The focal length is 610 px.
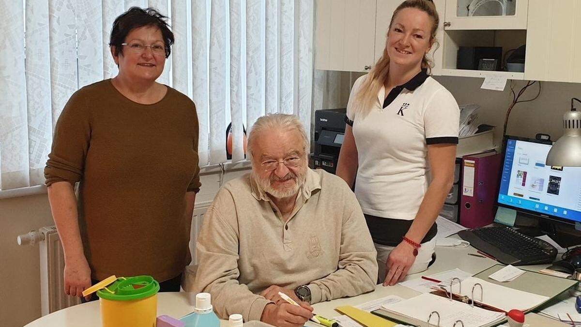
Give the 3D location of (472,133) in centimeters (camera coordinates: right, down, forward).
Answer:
(82, -13, 276)

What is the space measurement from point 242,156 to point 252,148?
48.5 inches

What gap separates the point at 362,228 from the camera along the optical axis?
6.22ft

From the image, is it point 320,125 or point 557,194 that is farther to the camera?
point 320,125

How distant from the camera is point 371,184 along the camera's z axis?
2.09m

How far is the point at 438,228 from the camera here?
103 inches

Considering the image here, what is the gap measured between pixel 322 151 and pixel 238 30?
2.48 feet

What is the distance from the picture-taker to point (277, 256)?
1.78 meters

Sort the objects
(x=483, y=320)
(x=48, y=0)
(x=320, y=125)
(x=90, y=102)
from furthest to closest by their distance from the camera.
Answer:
(x=320, y=125), (x=48, y=0), (x=90, y=102), (x=483, y=320)

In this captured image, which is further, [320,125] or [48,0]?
[320,125]

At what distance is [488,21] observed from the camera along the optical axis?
243 cm

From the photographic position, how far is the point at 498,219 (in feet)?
8.79

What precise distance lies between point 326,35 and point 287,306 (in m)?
1.88

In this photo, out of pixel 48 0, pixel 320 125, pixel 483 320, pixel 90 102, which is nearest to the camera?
pixel 483 320

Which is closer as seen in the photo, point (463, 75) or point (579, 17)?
point (579, 17)

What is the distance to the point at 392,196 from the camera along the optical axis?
2049mm

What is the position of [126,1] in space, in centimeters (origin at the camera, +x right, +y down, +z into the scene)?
(-69, -68, 258)

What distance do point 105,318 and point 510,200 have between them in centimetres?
188

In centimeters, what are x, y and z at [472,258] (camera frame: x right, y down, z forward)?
(68, 35, 230)

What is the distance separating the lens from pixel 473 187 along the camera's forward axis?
2639mm

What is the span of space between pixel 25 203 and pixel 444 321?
5.64ft

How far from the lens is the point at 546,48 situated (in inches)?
89.1

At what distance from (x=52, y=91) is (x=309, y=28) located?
139 centimetres
